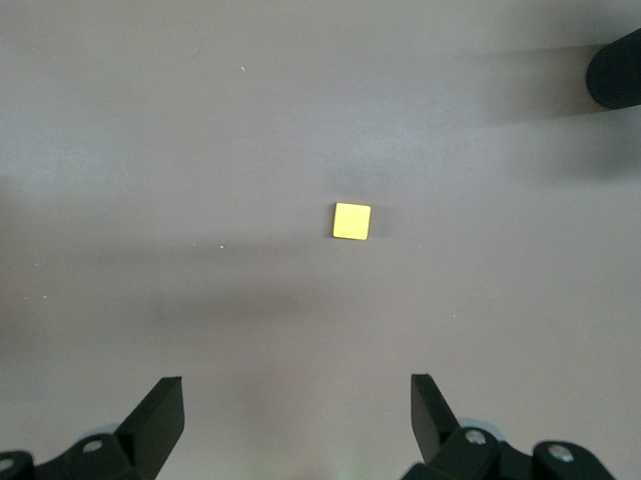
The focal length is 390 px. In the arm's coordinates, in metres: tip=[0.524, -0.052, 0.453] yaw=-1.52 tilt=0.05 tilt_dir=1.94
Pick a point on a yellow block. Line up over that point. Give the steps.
Yellow block: at (351, 220)
Where the gripper would land: (326, 241)
Gap right in the picture ≈ 0.038 m
Gap up in the picture ≈ 0.036 m
Picture right, in the arm's axes = (cos(yaw), sin(yaw)) = (cos(-1.52), sin(-1.52)) = (0.051, -0.999)
Picture up, in the arm's axes = (-sin(yaw), cos(yaw)) = (0.999, 0.051)
Move = gap right * picture right + gap up * picture up = 0.038 * (0.051, -0.999) + 0.036 * (0.999, 0.051) = (0.038, -0.036) m
Goal = tip + move = (0.524, -0.052) + (0.038, -0.036) = (0.562, -0.088) m
Length of the move = sqrt(0.038^2 + (-0.036)^2) = 0.052 m
Lined up already (within 0.02 m)? 0.052 >= 0.02, so no
